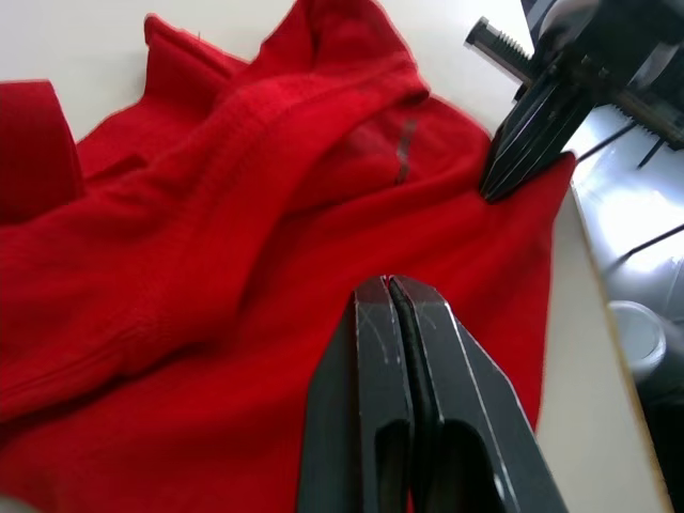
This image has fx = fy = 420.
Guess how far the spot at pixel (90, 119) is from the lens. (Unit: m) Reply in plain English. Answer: The spot at pixel (90, 119) appears at a camera distance of 0.165 m.
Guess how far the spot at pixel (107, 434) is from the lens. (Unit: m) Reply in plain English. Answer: The spot at pixel (107, 434) appears at a camera distance of 0.104 m.
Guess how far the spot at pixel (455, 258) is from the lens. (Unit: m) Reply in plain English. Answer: The spot at pixel (455, 258) appears at a camera distance of 0.177 m.
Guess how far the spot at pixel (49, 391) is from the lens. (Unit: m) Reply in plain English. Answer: The spot at pixel (49, 391) appears at a camera distance of 0.104 m.
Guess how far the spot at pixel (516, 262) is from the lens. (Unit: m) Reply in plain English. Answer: The spot at pixel (516, 262) appears at a camera distance of 0.182 m.
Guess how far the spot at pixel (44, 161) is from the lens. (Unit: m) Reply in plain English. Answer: The spot at pixel (44, 161) appears at a camera distance of 0.128 m.
